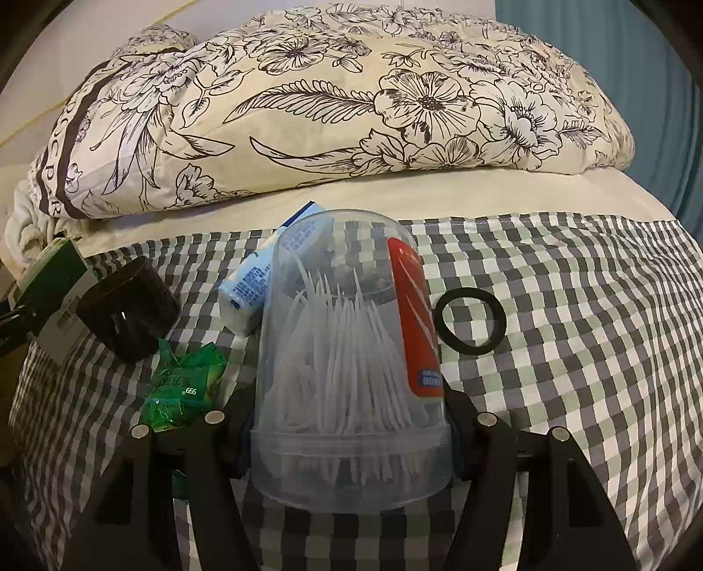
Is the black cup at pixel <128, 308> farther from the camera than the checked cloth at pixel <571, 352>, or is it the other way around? the black cup
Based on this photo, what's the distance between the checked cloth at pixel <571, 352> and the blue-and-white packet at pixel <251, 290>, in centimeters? 16.5 centimeters
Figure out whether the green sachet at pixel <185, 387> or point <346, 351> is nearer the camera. point <346, 351>
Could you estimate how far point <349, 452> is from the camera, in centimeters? 6.2 centimeters
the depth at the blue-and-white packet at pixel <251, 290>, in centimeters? 12.2 centimeters
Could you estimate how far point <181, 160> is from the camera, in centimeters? 19.9 centimeters
